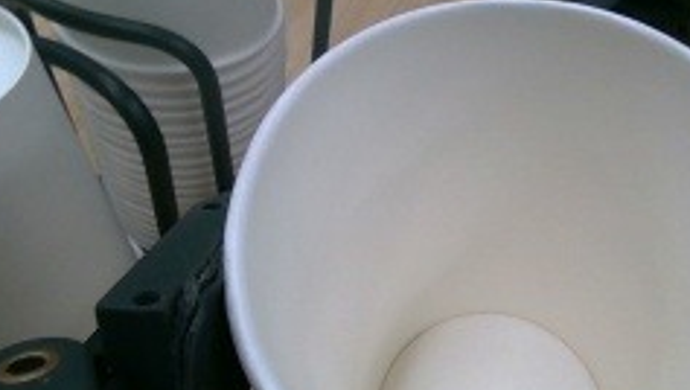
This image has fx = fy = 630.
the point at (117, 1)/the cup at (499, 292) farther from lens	point at (117, 1)
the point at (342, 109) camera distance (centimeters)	9.4
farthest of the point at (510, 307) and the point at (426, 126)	point at (510, 307)
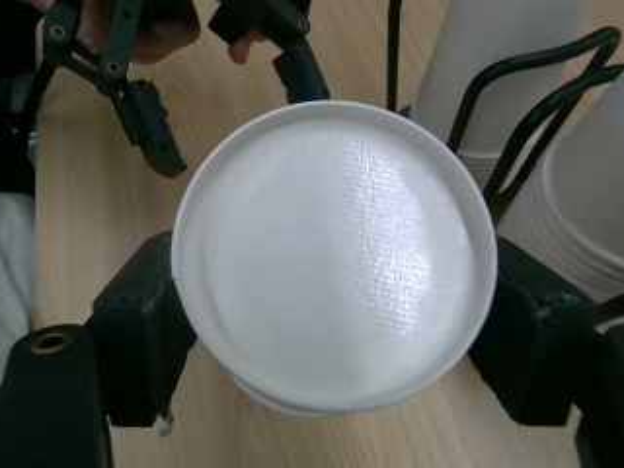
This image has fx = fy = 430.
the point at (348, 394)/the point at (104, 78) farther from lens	point at (104, 78)
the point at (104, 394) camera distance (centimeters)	6.2
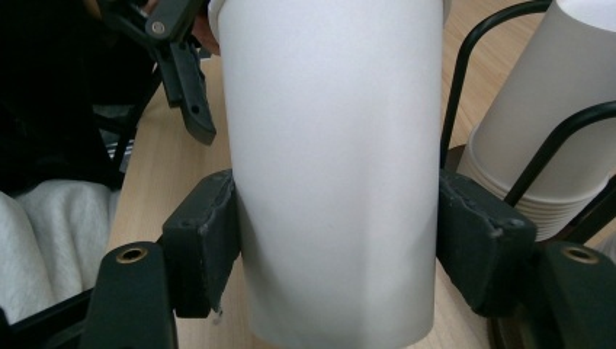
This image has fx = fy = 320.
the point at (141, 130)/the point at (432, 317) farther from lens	point at (141, 130)
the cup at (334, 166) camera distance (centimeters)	7.0
